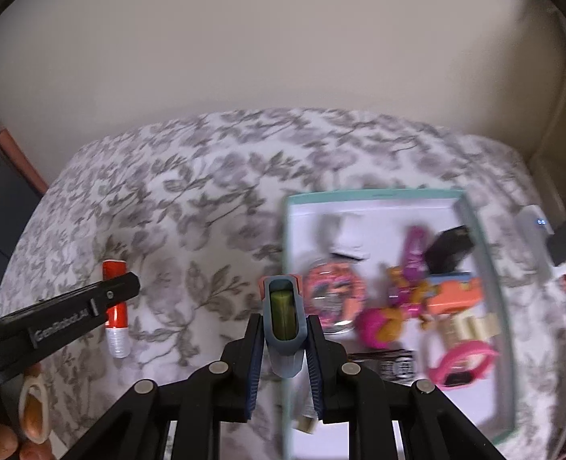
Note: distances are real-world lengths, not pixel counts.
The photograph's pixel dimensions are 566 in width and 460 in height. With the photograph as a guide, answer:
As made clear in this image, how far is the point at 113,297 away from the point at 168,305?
0.454 feet

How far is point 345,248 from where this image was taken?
21.5 cm

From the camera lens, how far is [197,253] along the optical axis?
0.293 metres

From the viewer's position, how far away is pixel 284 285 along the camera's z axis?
0.115 m

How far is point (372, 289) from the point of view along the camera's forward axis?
0.235 metres

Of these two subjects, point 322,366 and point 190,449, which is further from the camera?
point 322,366

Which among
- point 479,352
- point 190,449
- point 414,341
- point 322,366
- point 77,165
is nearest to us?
point 190,449

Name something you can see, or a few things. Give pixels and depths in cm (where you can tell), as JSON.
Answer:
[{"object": "black charger", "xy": [449, 246], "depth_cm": 19.4}, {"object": "pink band", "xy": [462, 364]}, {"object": "teal-rimmed white tray", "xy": [373, 192], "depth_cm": 27.2}, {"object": "pink ball toy", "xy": [378, 324], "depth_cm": 17.9}]

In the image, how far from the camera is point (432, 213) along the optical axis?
0.274 m

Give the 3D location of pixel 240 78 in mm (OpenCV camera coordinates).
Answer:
(-85, -315, 436)

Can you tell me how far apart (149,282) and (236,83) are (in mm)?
416

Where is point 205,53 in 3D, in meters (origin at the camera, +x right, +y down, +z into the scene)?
(-0.155, -0.369, 0.398)

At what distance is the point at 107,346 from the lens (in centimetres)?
23.5

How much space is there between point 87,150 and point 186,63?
47.4 centimetres

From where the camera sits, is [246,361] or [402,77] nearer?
[246,361]

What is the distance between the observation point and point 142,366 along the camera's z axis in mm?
218

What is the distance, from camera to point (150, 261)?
299 mm

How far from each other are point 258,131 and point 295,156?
107 mm
